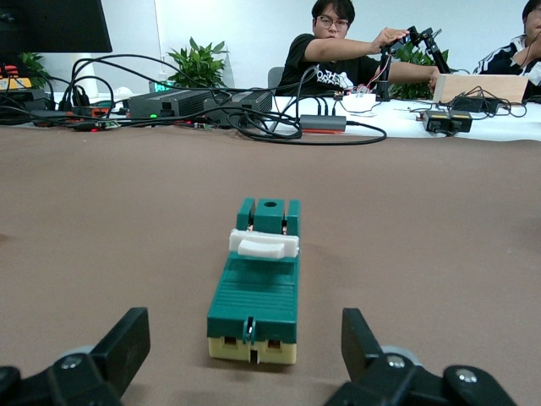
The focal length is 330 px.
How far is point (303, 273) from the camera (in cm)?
23.3
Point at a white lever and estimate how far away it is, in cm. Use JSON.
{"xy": [264, 245], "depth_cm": 17.4}
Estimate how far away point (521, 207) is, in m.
0.335
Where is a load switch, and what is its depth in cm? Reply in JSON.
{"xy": [256, 292], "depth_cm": 16.9}
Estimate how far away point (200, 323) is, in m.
0.188
